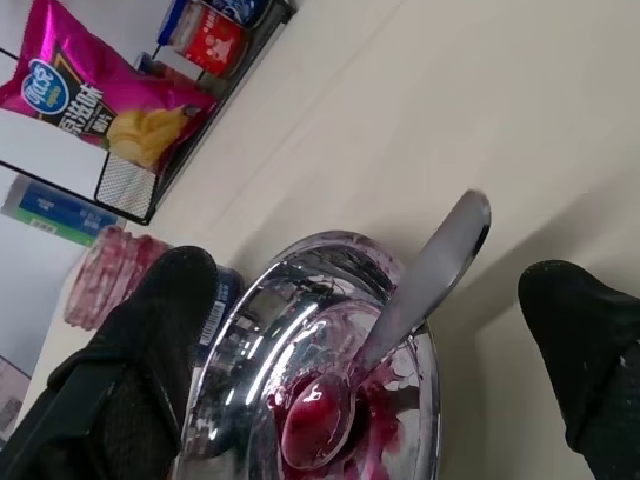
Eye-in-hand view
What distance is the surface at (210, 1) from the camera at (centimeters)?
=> About 46.3 centimeters.
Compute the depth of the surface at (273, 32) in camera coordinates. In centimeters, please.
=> 42.5 centimeters from the camera.
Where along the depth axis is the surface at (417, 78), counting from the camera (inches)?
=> Approximately 8.7 inches.
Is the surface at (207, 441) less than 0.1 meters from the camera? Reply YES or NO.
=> NO
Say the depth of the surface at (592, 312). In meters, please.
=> 0.073 meters.
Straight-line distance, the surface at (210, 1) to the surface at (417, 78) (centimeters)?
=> About 32.9 centimeters, straight-line.
